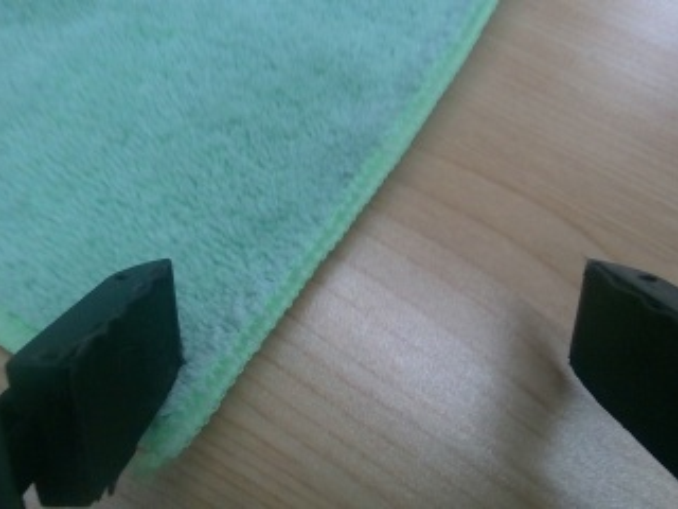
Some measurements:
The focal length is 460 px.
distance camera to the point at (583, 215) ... 4.8 inches
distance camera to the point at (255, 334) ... 3.8 inches
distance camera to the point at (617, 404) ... 3.1 inches
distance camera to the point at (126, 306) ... 2.7 inches
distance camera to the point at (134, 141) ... 4.9 inches
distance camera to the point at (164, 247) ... 3.9 inches
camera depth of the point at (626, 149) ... 5.1 inches
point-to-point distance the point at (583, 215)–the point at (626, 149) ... 1.1 inches
